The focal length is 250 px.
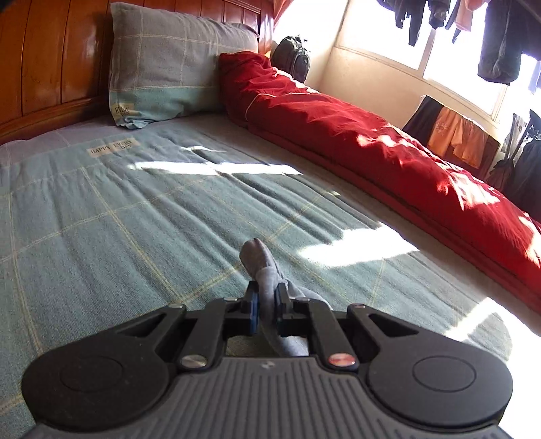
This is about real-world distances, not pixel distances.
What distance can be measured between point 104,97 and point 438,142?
1679 millimetres

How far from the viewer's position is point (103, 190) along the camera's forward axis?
1.048ft

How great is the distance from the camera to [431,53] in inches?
54.83

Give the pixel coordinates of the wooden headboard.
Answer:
(44, 54)

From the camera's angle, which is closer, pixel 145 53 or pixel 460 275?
pixel 460 275

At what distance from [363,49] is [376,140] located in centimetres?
185.9

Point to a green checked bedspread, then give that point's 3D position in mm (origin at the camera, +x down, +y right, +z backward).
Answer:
(118, 216), at (-15, -194, -289)

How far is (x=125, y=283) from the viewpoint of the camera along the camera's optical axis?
22.0 cm

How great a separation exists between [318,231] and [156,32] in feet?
2.162

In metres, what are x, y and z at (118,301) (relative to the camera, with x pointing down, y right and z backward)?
(0.069, -0.142, -0.202)

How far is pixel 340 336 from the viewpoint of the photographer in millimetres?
74

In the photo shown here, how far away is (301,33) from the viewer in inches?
53.80

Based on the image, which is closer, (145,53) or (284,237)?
(284,237)

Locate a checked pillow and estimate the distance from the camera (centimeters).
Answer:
(169, 64), 55.8 centimeters

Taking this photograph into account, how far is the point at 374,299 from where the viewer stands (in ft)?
0.991

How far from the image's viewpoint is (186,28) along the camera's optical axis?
0.543m

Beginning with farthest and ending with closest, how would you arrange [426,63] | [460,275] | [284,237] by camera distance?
1. [426,63]
2. [460,275]
3. [284,237]

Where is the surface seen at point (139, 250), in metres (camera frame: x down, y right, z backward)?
(0.026, -0.144, -0.258)

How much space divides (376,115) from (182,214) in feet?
2.688

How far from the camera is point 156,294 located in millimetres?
223
